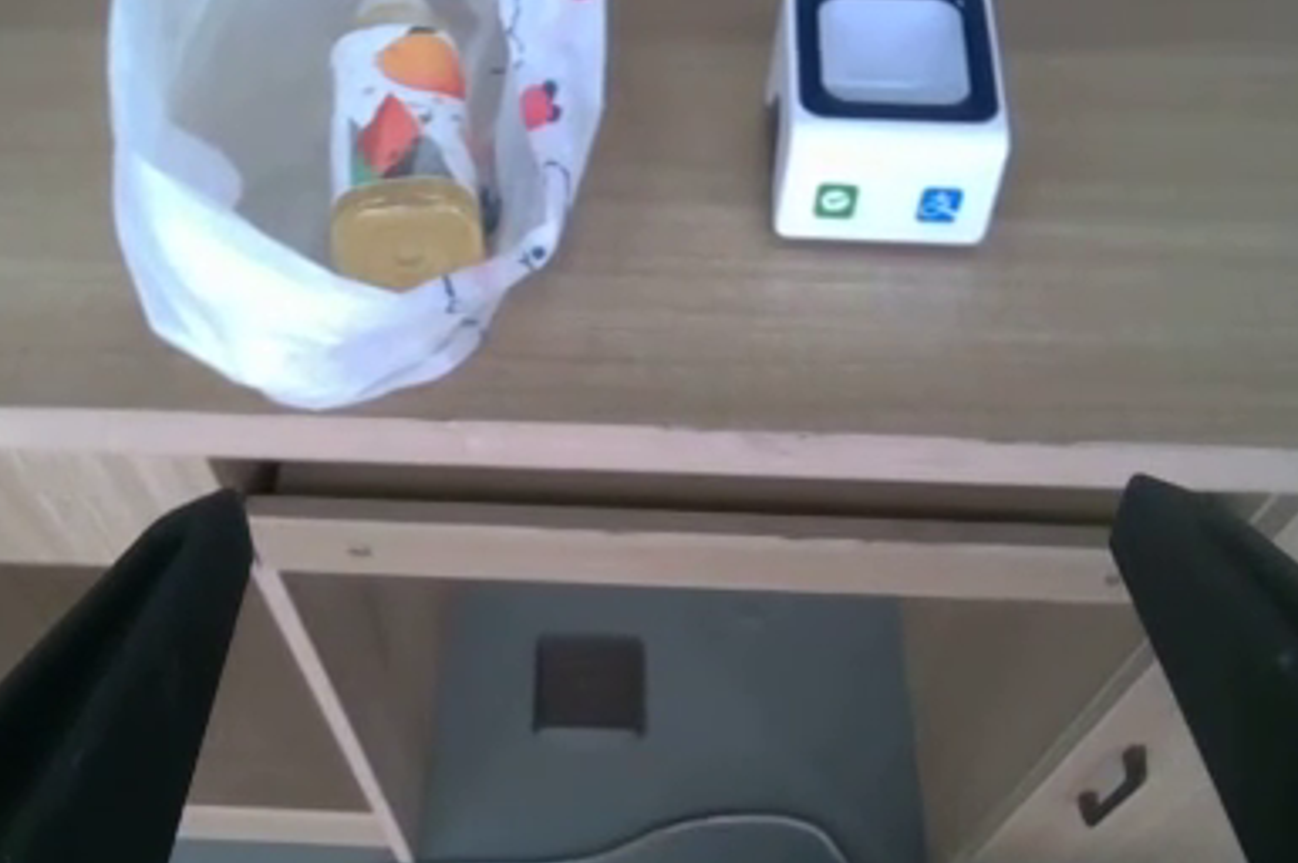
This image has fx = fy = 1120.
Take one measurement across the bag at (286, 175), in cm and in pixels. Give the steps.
True size ~ 18.2 cm
Opposite edges: (116, 175), (581, 175)
Apparent size = 581 - 116 = 465 px
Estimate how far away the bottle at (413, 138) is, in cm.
46.5
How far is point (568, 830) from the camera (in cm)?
110.5
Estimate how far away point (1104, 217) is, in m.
0.522
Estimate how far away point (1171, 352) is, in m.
0.475
